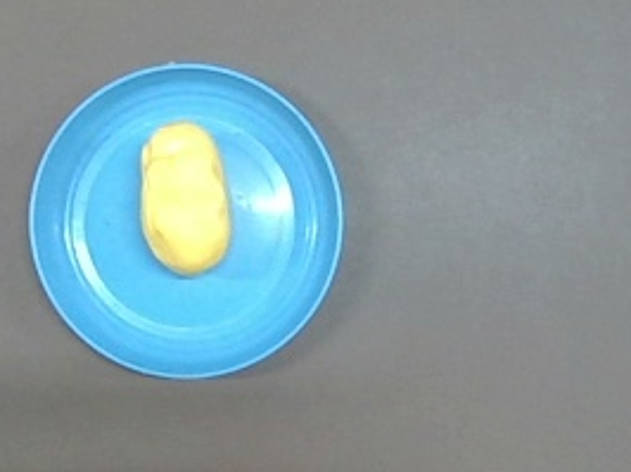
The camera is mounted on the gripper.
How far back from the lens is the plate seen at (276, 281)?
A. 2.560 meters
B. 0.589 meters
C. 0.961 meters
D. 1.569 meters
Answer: B.
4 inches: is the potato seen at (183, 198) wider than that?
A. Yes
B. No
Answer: B.
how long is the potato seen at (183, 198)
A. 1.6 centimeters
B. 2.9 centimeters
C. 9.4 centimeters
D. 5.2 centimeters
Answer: C.
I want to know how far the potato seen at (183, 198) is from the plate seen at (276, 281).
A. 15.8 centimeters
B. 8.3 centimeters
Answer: B.
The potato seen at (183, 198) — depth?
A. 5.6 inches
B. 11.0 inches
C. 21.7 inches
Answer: C.
